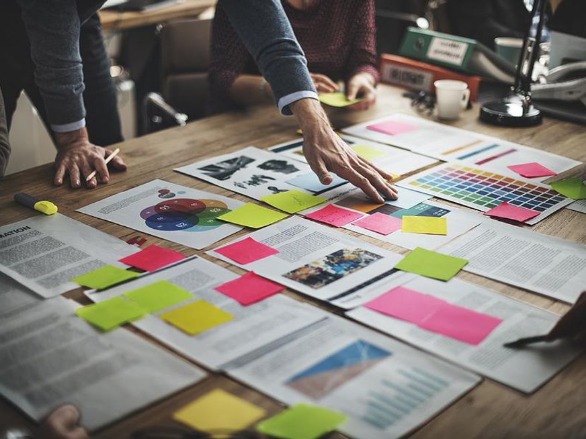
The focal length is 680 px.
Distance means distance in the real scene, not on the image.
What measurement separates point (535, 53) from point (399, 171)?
68 centimetres

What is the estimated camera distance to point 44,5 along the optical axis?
5.17ft

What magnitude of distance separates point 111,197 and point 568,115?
1407 millimetres

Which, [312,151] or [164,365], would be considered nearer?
[164,365]

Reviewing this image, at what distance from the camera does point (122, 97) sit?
3997 mm

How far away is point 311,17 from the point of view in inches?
92.4

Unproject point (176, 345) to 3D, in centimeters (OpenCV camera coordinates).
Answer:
(-17, 19, 101)

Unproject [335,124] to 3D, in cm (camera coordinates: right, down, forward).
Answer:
(13, -28, 204)

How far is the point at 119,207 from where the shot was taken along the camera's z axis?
58.4 inches

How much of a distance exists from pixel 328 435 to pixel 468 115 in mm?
1525

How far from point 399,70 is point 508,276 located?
135cm

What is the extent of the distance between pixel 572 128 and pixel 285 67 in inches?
37.1

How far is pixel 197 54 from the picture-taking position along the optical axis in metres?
2.76

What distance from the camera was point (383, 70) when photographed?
8.07 feet

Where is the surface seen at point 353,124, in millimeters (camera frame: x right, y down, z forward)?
(180, -284, 2040)

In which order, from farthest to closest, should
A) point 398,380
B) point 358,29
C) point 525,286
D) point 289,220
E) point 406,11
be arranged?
1. point 406,11
2. point 358,29
3. point 289,220
4. point 525,286
5. point 398,380

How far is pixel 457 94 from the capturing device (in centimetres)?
206

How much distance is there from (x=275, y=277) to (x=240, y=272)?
0.07 meters

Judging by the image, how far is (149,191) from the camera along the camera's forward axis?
1.56m

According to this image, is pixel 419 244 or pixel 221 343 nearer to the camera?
pixel 221 343

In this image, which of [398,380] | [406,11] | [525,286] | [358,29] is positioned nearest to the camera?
[398,380]

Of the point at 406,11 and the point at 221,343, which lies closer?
the point at 221,343

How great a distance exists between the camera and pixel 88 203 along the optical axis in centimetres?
151
